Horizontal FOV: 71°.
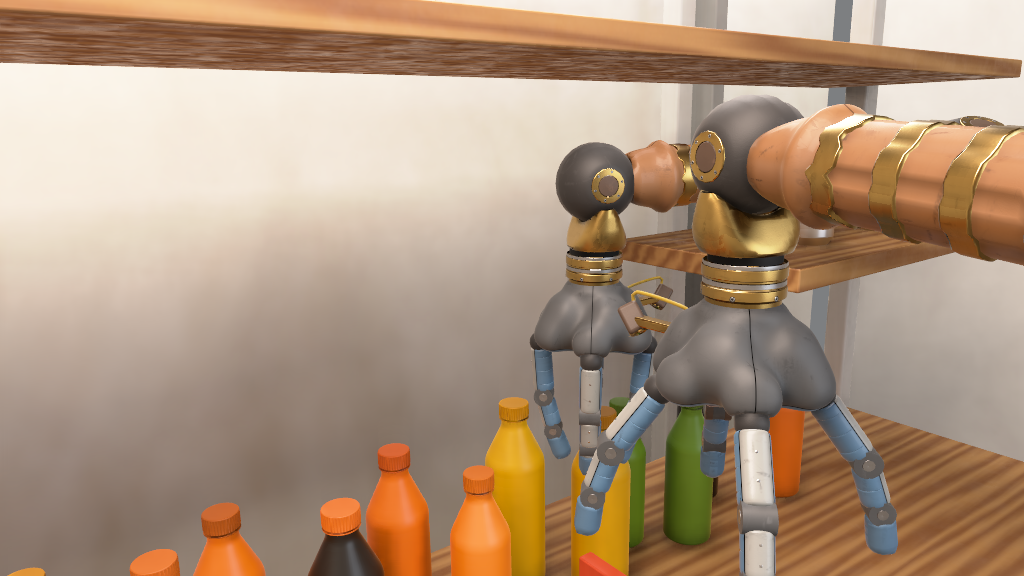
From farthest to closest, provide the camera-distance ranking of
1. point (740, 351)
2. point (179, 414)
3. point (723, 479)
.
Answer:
1. point (723, 479)
2. point (179, 414)
3. point (740, 351)

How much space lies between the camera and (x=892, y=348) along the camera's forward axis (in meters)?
2.140

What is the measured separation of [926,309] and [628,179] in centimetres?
172.5

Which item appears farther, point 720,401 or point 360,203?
point 360,203

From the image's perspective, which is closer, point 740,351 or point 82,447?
point 740,351

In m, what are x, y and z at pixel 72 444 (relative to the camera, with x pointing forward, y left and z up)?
(1.017, 0.627, -0.223)

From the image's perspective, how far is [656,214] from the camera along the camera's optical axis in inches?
65.49

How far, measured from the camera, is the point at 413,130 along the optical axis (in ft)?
4.115

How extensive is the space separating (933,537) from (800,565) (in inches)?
9.64

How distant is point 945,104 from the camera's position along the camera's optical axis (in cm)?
192.8

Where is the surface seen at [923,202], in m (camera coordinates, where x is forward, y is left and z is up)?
(0.350, -0.202, 0.042)

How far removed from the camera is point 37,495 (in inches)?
39.44

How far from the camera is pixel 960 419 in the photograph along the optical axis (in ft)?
6.608

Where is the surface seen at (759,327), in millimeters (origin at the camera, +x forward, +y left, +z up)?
(487, -169, -27)

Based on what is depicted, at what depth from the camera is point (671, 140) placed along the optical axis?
4.885 feet

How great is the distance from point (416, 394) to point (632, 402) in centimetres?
86.2

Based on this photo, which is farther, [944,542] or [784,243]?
[944,542]

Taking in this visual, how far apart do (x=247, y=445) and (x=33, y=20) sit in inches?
33.81

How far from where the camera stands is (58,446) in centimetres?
100.7

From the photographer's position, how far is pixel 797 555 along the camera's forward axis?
1.081m

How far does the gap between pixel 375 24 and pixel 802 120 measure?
31.2 centimetres

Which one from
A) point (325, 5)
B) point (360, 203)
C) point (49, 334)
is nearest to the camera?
point (325, 5)

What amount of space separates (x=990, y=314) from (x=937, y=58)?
1148 mm
